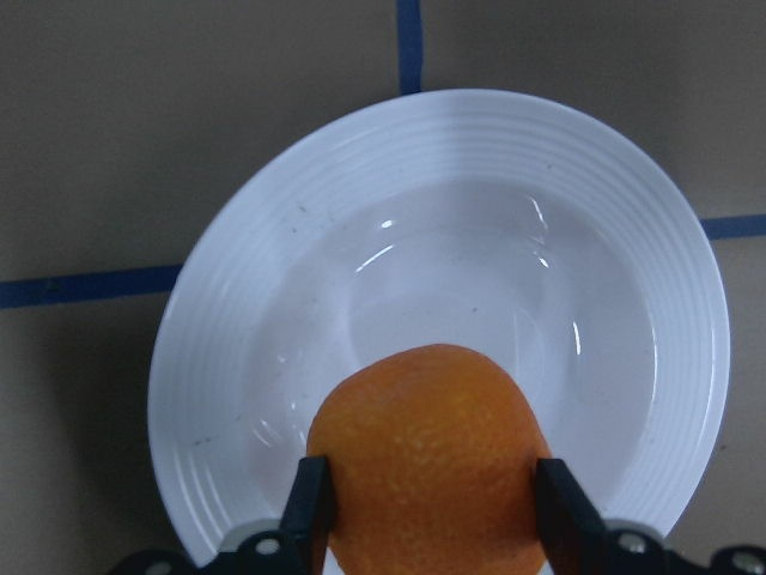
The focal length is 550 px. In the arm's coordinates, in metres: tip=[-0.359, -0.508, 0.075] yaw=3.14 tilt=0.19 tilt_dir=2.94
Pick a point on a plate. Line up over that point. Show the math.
Plate: pixel (485, 221)
Going straight down, the gripper lands at: (429, 488)
Offset right in the picture: about 0.037 m
Offset up in the picture: about 0.075 m
Picture right, in the arm's axes = (cos(yaw), sin(yaw)) = (cos(3.14), sin(3.14)) = (-1.000, 0.002)
Picture up, in the arm's axes = (-sin(yaw), cos(yaw)) = (-0.002, -1.000)
Move = offset right * picture right + offset up * picture up = 0.037 * (-1.000, 0.002) + 0.075 * (-0.002, -1.000) = (-0.037, -0.075) m
New position = tip + move = (-0.359, -0.508) + (-0.037, -0.075) = (-0.396, -0.583) m
Length of the move = sqrt((-0.037)^2 + (-0.075)^2) = 0.084 m
Lined up already (within 0.02 m)? 0.084 >= 0.02, so no
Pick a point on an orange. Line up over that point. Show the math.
Orange: pixel (429, 436)
Going straight down, the gripper lands at: (429, 488)
Offset right in the picture: about -0.002 m
Offset up in the picture: about 0.021 m
Picture right, in the arm's axes = (cos(yaw), sin(yaw)) = (cos(3.14), sin(3.14)) = (-1.000, 0.002)
Picture up, in the arm's axes = (-sin(yaw), cos(yaw)) = (-0.002, -1.000)
Move = offset right * picture right + offset up * picture up = -0.002 * (-1.000, 0.002) + 0.021 * (-0.002, -1.000) = (0.002, -0.021) m
New position = tip + move = (-0.359, -0.508) + (0.002, -0.021) = (-0.357, -0.529) m
Length of the move = sqrt(0.002^2 + (-0.021)^2) = 0.021 m
Lined up already (within 0.02 m)? 0.021 >= 0.02, so no
